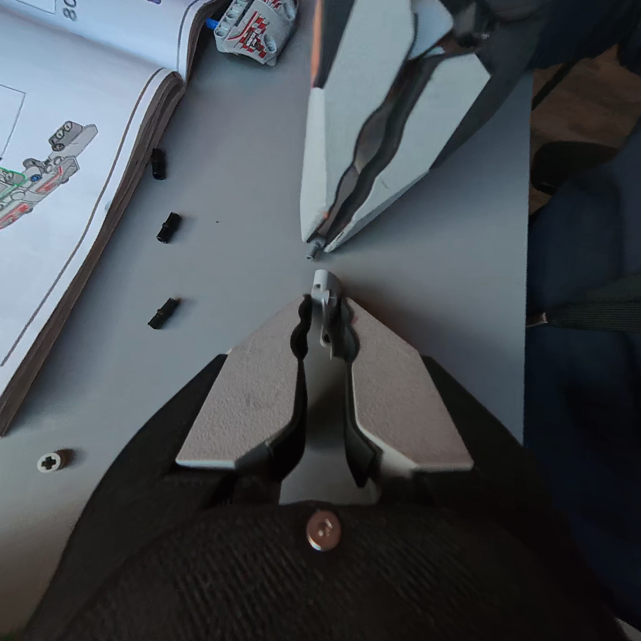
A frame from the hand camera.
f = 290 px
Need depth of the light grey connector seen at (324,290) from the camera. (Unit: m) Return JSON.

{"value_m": 0.132}

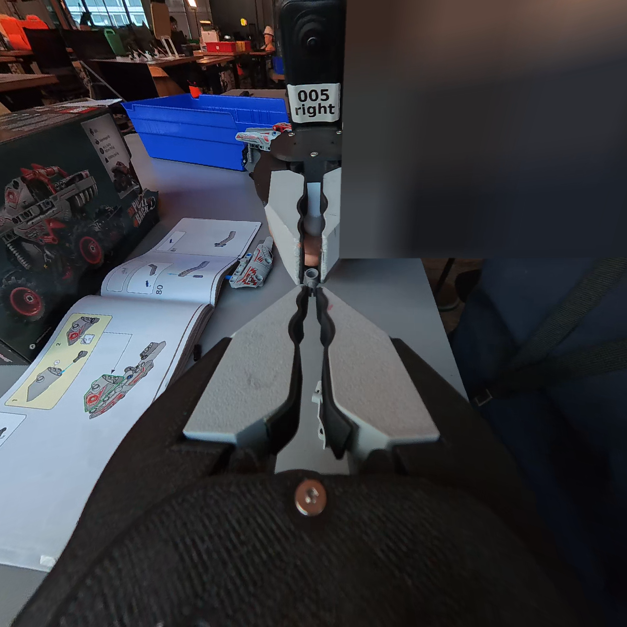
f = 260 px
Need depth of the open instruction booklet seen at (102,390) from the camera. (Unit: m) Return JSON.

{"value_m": 0.204}

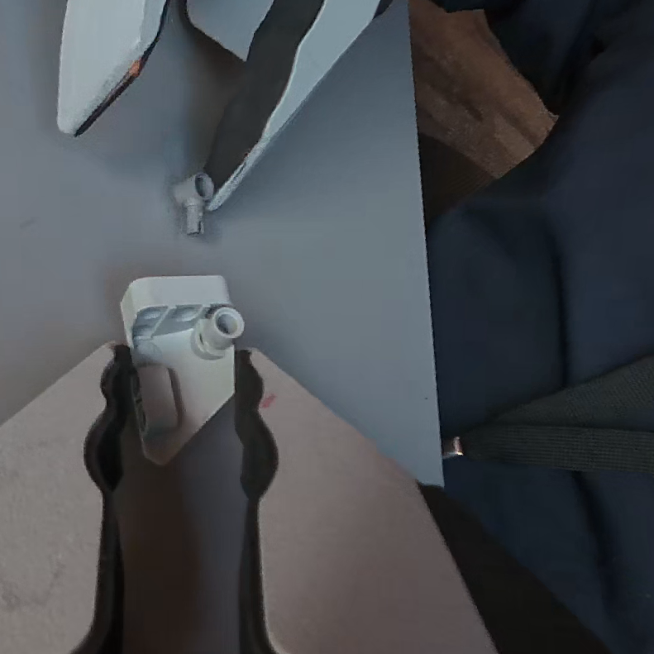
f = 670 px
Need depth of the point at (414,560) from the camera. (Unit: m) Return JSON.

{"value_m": 0.083}

